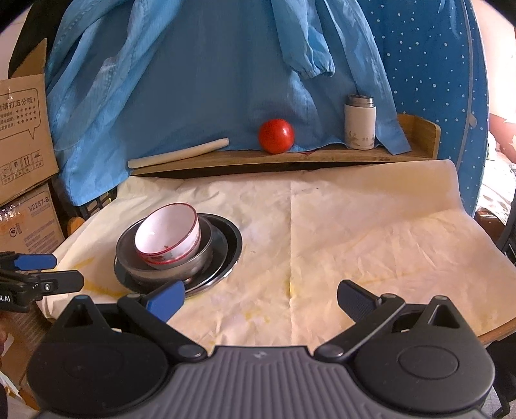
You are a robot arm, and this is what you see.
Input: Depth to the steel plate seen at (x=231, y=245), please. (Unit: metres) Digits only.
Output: 0.306
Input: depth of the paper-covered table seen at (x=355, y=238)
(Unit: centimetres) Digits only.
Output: 32.8
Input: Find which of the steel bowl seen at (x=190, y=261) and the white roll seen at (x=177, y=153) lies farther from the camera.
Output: white roll
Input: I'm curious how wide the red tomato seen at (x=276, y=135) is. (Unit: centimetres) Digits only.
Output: 7.1
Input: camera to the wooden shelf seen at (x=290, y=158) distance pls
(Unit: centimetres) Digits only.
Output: 44.6
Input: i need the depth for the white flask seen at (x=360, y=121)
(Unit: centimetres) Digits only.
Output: 41.4
